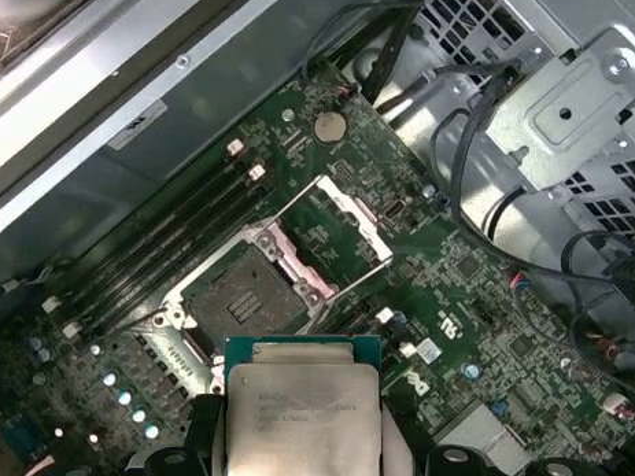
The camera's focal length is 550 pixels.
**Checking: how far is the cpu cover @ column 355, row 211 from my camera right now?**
Around 339 mm.

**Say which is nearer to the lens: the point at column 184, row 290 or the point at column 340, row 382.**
The point at column 340, row 382.

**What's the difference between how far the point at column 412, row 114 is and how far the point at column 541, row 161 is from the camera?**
Around 95 mm.

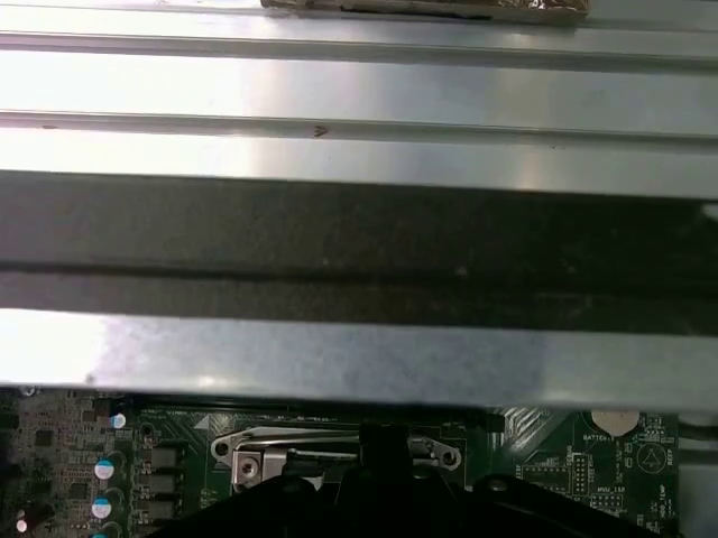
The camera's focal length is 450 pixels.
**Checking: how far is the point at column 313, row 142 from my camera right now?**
Around 220 mm.

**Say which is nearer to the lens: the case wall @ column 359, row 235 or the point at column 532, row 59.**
The case wall @ column 359, row 235.

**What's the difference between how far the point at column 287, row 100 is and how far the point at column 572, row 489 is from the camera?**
Around 36 mm.

